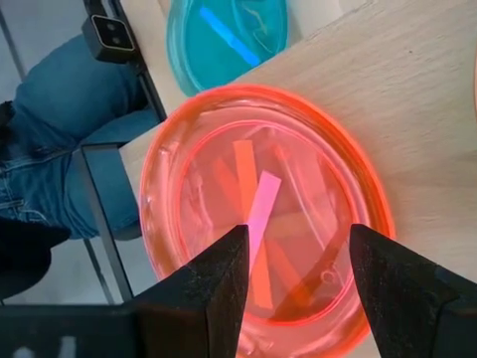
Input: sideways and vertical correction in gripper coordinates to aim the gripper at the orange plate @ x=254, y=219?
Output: 2.1 cm left, 2.8 cm down
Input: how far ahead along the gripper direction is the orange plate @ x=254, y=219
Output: 6.6 cm
